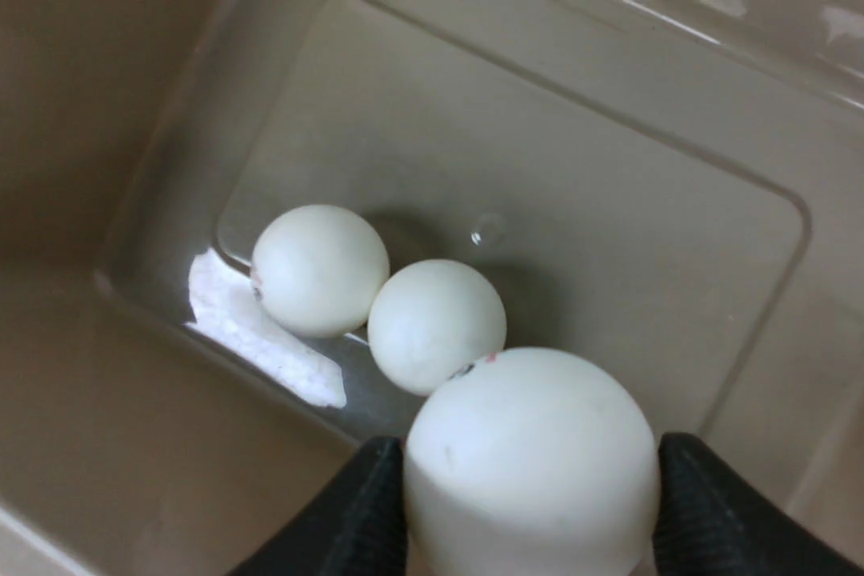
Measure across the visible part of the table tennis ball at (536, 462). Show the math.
Actual size ≈ 3.6 cm
Endpoints: (405, 462), (657, 462)
Size in pixels = 657 - 405 = 252 px
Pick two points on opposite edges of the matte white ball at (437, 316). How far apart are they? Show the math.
Actual size ≈ 3.8 cm
Endpoints: (374, 357), (490, 284)
Size in pixels = √((490 - 374)² + (357 - 284)²) = 137 px
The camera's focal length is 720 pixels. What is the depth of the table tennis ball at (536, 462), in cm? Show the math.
Depth = focal length · actual size / size in pixels = 720 · 3.6 / 252 = 10.3 cm
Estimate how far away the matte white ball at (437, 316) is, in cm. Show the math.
Depth = focal length · actual size / size in pixels = 720 · 3.8 / 137 = 20.0 cm
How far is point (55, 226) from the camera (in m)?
0.242
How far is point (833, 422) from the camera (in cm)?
20.8
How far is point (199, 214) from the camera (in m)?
0.249
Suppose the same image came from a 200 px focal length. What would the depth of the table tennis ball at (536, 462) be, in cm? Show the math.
Depth = focal length · actual size / size in pixels = 200 · 3.6 / 252 = 2.9 cm
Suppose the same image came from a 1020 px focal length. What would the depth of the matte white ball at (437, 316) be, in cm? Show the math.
Depth = focal length · actual size / size in pixels = 1020 · 3.8 / 137 = 28.3 cm
